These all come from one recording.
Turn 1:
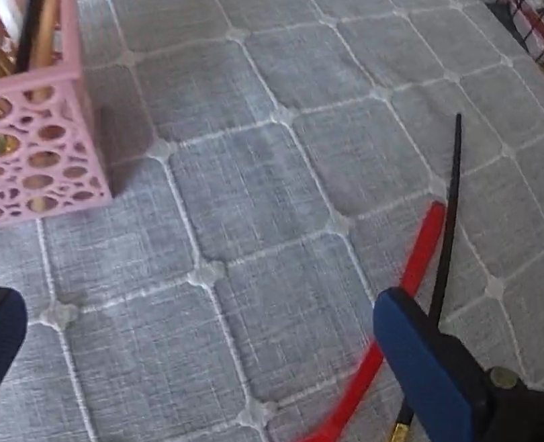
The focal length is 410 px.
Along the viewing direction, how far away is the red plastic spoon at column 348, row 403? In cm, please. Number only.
17.7

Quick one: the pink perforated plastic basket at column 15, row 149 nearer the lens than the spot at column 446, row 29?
Yes

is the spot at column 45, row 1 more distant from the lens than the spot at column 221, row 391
No

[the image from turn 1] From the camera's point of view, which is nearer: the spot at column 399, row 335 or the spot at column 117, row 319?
spot at column 399, row 335

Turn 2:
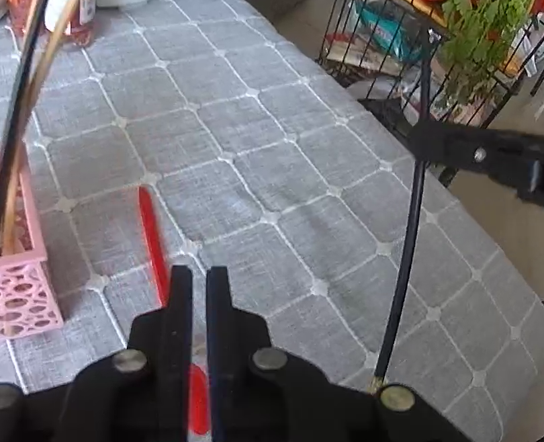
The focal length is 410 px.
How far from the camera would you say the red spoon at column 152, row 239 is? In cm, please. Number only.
29.4

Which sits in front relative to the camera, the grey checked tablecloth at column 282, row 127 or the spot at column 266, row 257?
spot at column 266, row 257

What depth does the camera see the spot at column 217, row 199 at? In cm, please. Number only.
33.3

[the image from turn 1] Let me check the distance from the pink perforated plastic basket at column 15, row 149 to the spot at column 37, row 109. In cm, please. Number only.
2.6

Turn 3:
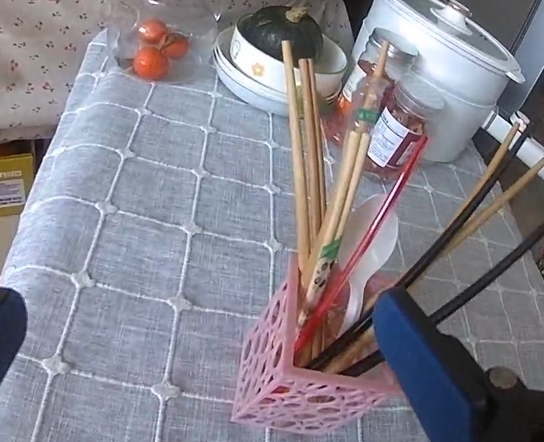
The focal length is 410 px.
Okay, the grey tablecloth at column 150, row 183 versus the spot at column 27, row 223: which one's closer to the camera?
spot at column 27, row 223

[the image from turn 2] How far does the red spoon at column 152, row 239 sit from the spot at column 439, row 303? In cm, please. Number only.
24.0

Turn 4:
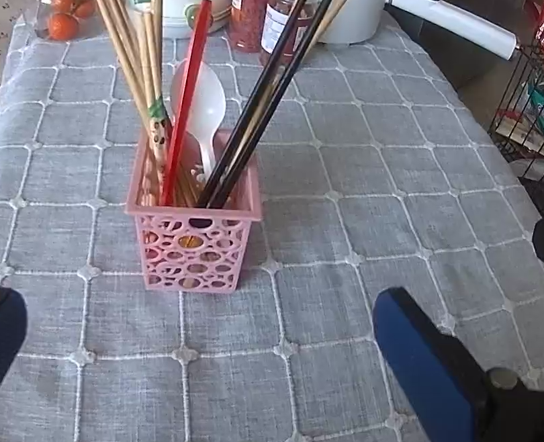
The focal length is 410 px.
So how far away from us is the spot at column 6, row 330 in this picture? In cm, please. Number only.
8.8

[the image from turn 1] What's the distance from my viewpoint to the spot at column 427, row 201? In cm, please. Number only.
23.0

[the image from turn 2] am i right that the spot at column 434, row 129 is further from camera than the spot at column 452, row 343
No

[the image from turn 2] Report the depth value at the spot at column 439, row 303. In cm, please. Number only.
32.6

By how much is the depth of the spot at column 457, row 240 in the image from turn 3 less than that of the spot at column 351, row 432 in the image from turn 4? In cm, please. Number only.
3.7

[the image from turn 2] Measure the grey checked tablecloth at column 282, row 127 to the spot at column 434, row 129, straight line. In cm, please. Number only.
24.6

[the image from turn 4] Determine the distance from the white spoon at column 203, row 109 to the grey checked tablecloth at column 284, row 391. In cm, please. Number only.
20.1

